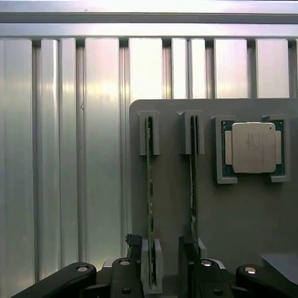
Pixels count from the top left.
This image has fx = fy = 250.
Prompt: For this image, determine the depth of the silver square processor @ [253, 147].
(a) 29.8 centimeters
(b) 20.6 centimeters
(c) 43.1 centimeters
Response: b

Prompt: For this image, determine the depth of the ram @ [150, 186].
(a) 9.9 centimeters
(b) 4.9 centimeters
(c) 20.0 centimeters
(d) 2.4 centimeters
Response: c

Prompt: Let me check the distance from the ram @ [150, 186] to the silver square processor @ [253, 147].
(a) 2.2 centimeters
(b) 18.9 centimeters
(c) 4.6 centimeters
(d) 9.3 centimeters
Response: d

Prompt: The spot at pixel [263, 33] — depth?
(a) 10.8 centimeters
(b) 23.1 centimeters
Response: b

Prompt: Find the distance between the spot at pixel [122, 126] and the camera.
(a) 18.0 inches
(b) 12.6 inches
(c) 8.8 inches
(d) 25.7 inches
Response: c

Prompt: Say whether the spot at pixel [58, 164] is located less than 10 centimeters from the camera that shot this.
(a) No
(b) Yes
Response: a

